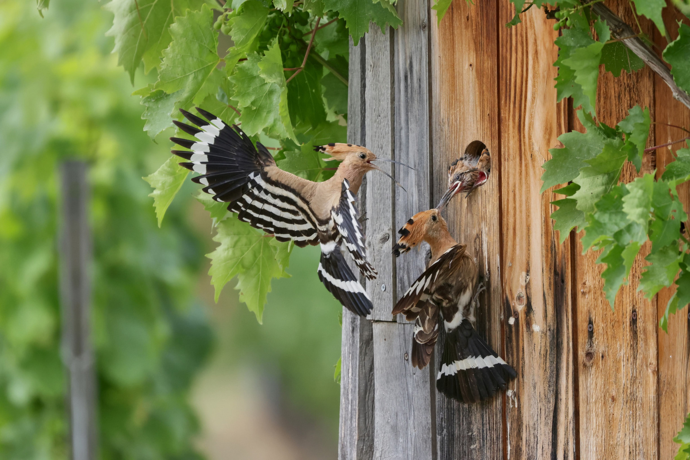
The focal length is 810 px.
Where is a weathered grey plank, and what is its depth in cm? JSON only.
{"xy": [375, 178], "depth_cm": 93.9}
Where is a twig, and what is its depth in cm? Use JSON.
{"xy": [306, 53], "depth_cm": 95.9}
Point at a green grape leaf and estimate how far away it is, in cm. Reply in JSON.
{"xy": [191, 58], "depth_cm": 88.9}
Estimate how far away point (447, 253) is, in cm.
76.1
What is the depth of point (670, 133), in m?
0.694
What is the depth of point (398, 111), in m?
0.912
